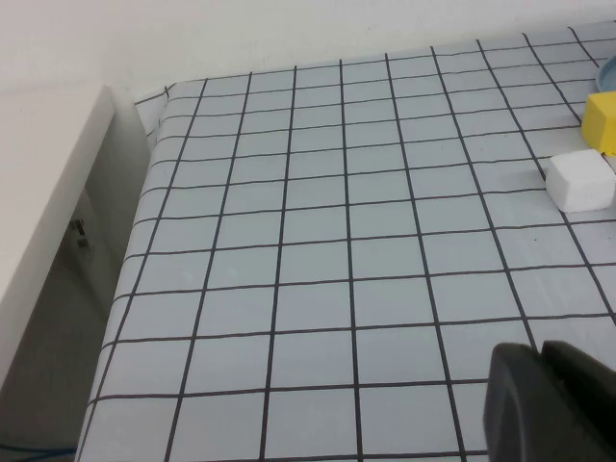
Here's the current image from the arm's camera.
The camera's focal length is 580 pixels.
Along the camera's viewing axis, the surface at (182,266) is 16 inches out.
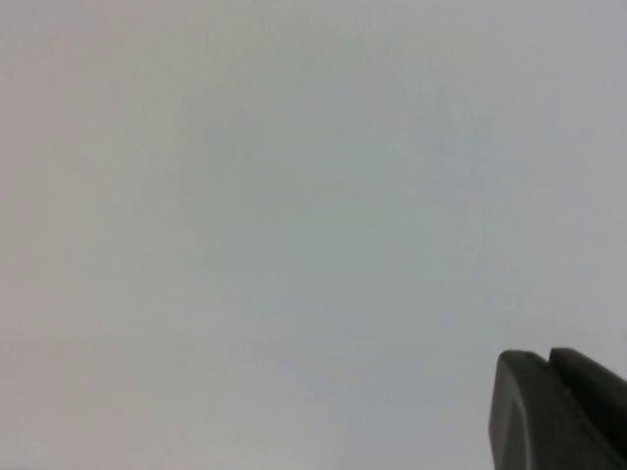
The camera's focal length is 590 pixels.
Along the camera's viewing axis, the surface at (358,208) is 20 inches out.
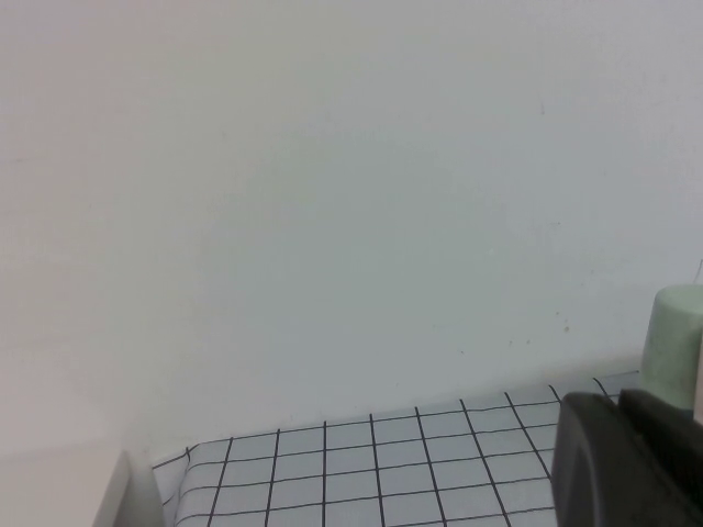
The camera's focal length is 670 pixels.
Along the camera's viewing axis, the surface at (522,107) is 22 inches out.
